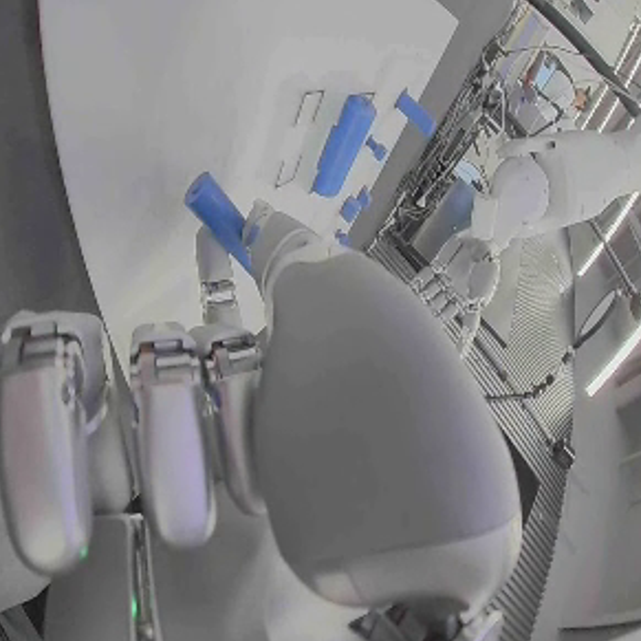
How far does the white plate near <199, 3> lie from the point of view of this shot? I need it in centimeters. Just the number. 7.3
How much extra depth does the spot at <390, 115> have over the spot at <106, 238>? I need it in centimeters. Just the number. 16.8
Could you tell me how far apart the spot at <124, 305> and the white plate near <199, 3> really are? I need it in centimeters. Just the number. 12.8
Ranking the spot at <536, 470> and the spot at <164, 252> by distance from the camera, which comes out farther? spot at <536, 470>
Work out whether the spot at <417, 91> or the spot at <42, 177> is the more distant one. spot at <417, 91>
